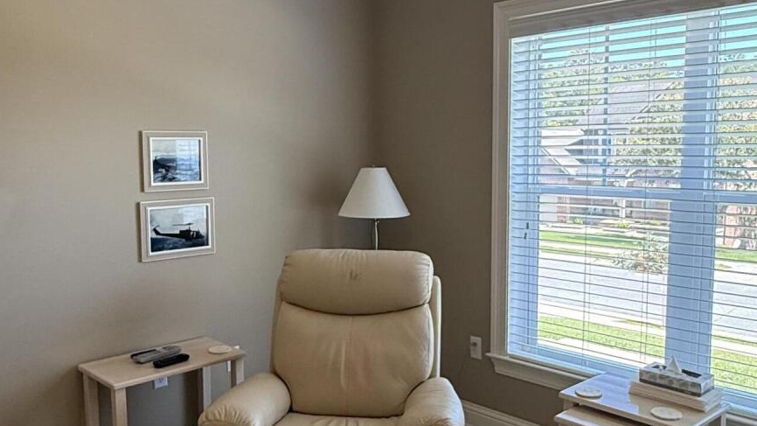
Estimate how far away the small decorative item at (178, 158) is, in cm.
324.4
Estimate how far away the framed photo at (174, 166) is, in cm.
324.4
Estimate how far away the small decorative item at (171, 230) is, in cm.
327.4
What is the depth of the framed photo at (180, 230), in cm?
327.4
